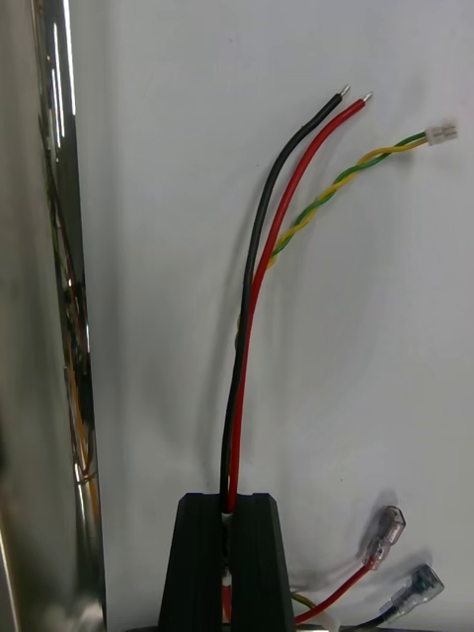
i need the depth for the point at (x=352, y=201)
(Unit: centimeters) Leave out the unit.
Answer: 9.0
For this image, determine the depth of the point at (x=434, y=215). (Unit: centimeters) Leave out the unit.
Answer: 9.1
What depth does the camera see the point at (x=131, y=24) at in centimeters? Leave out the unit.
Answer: 7.8
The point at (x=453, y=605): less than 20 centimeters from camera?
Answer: Yes
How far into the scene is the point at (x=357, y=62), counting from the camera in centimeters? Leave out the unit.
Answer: 8.0
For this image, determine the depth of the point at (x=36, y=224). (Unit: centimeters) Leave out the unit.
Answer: 8.4
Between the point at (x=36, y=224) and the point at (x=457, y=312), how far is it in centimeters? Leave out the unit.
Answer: 10.3
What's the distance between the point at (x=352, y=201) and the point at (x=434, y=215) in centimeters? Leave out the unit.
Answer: 2.0
